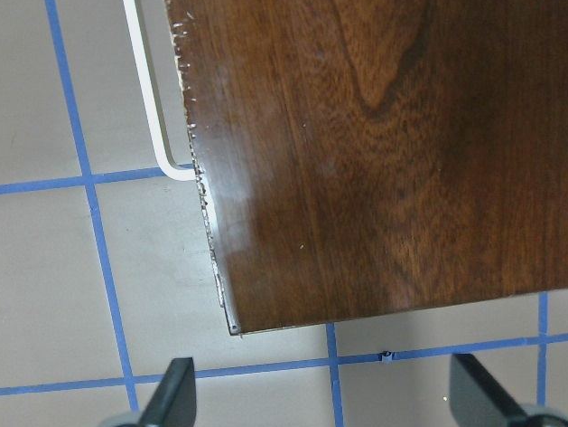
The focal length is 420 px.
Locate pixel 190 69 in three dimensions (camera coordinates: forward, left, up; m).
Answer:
(0.218, 0.049, 0.075)

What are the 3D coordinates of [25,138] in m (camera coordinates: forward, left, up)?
(0.439, 0.270, 0.078)

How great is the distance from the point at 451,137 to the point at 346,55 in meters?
0.07

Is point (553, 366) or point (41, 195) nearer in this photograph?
point (41, 195)

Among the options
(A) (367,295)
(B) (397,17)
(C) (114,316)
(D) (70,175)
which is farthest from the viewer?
(C) (114,316)

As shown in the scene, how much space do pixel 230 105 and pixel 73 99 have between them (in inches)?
11.28

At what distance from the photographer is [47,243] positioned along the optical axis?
1.513ft

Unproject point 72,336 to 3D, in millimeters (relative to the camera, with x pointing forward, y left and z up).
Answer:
(482, 243, -141)

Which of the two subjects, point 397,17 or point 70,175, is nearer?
point 397,17

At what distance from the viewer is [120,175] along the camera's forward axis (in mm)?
444

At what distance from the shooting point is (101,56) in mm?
421

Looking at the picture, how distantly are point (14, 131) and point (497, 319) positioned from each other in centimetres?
56.5

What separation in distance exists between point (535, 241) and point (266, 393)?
1.176 ft

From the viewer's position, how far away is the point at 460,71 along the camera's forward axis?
0.723ft

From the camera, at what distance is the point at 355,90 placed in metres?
0.22

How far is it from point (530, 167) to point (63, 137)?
0.42m

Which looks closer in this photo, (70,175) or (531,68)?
(531,68)

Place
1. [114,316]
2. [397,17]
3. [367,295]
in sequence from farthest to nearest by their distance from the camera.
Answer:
[114,316], [367,295], [397,17]

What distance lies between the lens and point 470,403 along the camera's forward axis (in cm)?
12.8

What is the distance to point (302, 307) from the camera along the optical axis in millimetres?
246

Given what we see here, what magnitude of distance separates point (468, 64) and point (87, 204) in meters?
0.39

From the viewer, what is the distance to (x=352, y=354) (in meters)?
0.48

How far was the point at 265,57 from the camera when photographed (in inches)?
8.52
